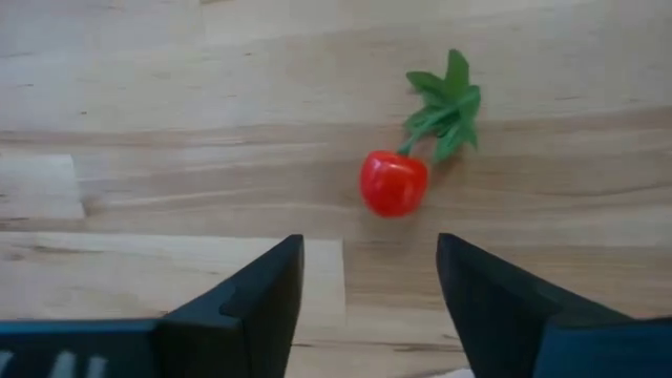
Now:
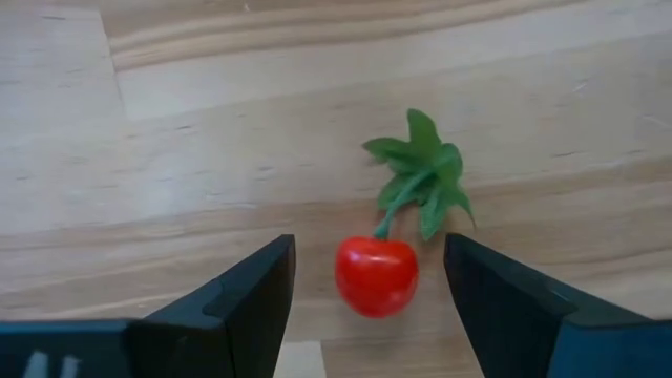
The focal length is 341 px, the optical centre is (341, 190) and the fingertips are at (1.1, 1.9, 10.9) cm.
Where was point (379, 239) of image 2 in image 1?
[401, 154]
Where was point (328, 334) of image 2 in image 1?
[349, 235]
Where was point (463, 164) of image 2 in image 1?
[480, 104]
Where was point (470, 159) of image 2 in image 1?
[489, 95]
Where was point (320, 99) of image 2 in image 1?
[372, 35]
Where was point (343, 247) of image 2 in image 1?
[370, 158]
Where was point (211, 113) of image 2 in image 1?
[276, 43]
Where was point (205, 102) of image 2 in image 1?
[272, 33]
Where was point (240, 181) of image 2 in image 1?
[294, 102]
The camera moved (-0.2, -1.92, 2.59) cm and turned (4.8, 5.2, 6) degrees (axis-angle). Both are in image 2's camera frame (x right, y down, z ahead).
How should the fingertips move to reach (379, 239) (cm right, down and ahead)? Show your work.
Same point in image 1: (401, 154)
Lens distortion: small
Corrected for the turn = (401, 154) rotated by (-4.8, -5.2, -6) degrees = (367, 179)
Parallax in y = 179 - 239 = -60 px
Pixels from centre = 179 - 190 = -11 px
Depth = (focal length · move down - pixels from centre · move ahead) / parallax = (341 · (-1.92) - (-11) · 2.59) / (-60) = (-654.72 - (-28.49)) / (-60) = -626.23 / (-60) = 10.4 cm
Right of the camera = (x - centre x) · depth / focal length = (379 - 341) · 10.4 / 341 = 1.2 cm
Down from the camera = (y - centre y) · depth / focal length = (239 - 190) · 10.4 / 341 = 1.5 cm
Offset = (right, down, depth) - fingertips = (1.2, 1.5, 10.4) - (1.1, 1.9, 10.9) = (0.1, -0.4, -0.5) cm
Between the fingers? yes
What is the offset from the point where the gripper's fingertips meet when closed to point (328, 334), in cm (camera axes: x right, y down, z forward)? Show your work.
Same point in image 1: (349, 235)
Lens distortion: small
Corrected for the turn = (349, 235) rotated by (-4.8, -5.2, -6) degrees = (324, 265)
Parallax in y = 265 - 334 = -69 px
Pixels from centre = 265 - 190 = 75 px
Depth = (focal length · move down - pixels from centre · move ahead) / parallax = (341 · (-1.92) - 75 · 2.59) / (-69) = (-654.72 - 194.25) / (-69) = -848.97 / (-69) = 12.3 cm
Right of the camera = (x - centre x) · depth / focal length = (328 - 341) · 12.3 / 341 = -0.5 cm
Down from the camera = (y - centre y) · depth / focal length = (334 - 190) · 12.3 / 341 = 5.2 cm
Offset = (right, down, depth) - fingertips = (-0.5, 5.2, 12.3) - (1.1, 1.9, 10.9) = (-1.6, 3.3, 1.4) cm
Between the fingers? no
